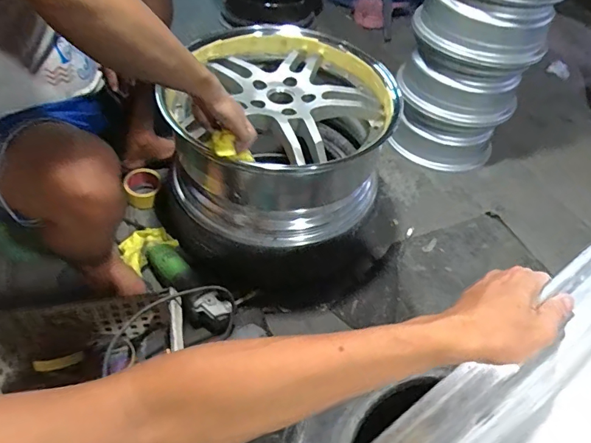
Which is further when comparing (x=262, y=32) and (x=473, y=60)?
(x=473, y=60)

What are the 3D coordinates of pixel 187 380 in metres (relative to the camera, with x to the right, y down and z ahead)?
(-0.076, 0.112, 0.315)

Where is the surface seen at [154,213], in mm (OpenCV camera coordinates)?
(-352, -21, 1117)

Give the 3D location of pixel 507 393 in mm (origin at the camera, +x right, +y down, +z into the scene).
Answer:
(174, 141, 364)

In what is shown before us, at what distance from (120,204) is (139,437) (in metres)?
0.38

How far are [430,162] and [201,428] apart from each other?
1180mm

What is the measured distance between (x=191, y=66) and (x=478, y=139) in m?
0.99

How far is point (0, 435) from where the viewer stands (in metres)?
0.25

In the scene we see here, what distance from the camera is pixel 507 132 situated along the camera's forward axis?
151.5 centimetres

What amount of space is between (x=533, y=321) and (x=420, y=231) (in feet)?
2.76

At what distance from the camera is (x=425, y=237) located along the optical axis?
1160mm

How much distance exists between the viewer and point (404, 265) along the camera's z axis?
1.10 metres

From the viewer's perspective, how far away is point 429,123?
4.235 ft

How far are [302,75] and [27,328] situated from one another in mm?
740

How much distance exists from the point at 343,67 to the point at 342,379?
0.90m

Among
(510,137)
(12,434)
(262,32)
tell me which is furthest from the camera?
(510,137)

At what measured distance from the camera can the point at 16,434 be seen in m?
0.25

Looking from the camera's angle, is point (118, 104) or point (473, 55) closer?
point (118, 104)

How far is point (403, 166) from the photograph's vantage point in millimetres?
1353

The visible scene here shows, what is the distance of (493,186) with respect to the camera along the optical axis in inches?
50.84

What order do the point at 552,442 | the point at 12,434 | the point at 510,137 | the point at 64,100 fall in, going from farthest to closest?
the point at 510,137
the point at 64,100
the point at 552,442
the point at 12,434

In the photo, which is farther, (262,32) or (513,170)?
(513,170)

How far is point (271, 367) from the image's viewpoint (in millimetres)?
326
